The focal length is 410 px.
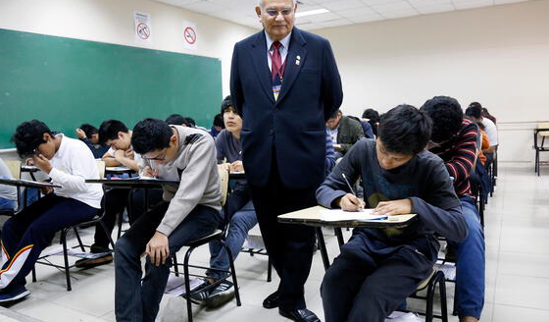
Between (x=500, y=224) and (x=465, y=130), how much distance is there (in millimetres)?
2222

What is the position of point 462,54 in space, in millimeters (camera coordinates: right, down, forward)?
(3726, -2111, 8137)

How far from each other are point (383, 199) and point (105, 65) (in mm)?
5029

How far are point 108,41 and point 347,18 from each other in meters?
4.81

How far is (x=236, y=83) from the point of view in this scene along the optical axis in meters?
2.10

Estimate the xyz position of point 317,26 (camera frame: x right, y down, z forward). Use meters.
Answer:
(0.95, -2.99, 9.24)

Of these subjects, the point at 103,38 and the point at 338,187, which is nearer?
the point at 338,187

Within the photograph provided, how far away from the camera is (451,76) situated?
8257mm

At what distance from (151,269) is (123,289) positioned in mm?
146

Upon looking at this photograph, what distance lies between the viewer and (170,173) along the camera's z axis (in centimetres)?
219

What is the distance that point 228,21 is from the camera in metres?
7.95

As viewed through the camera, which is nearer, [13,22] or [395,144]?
[395,144]

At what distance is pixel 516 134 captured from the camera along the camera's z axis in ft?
25.8

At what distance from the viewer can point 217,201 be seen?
2.21 meters

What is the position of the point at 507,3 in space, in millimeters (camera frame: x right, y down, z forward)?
(4353, -2942, 7647)

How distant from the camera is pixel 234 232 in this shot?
258 centimetres

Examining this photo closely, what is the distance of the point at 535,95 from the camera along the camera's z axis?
7642mm

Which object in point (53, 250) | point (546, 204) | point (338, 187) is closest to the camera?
point (338, 187)

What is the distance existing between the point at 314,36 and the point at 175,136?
850 millimetres

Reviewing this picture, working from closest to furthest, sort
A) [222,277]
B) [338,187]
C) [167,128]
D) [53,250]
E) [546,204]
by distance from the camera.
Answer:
[338,187]
[167,128]
[222,277]
[53,250]
[546,204]

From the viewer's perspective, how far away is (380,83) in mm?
8936

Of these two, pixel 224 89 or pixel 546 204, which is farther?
pixel 224 89

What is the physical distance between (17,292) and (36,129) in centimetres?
101
